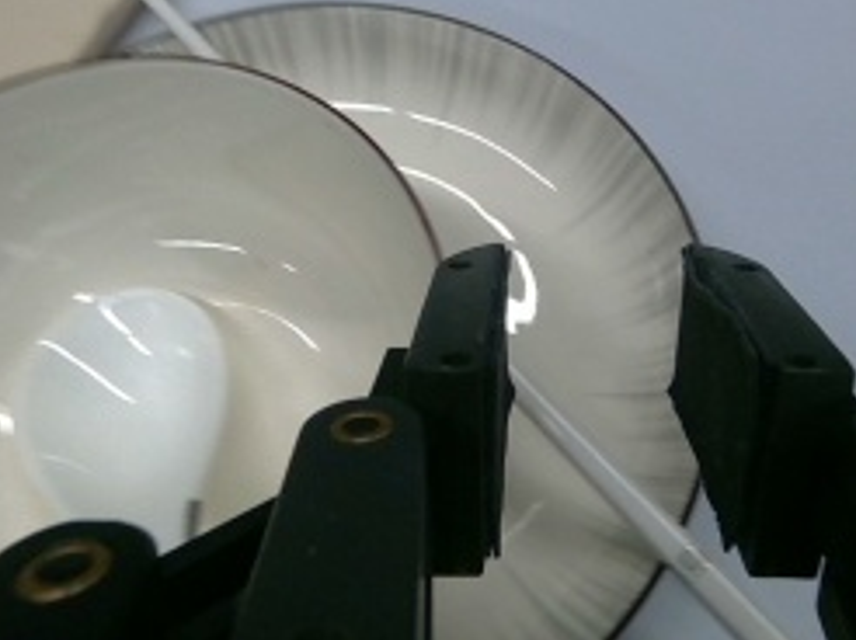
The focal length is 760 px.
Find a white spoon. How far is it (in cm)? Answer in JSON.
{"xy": [123, 387], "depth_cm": 17.4}
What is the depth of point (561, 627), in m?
0.151
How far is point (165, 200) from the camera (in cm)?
16.1
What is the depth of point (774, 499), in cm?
7.7
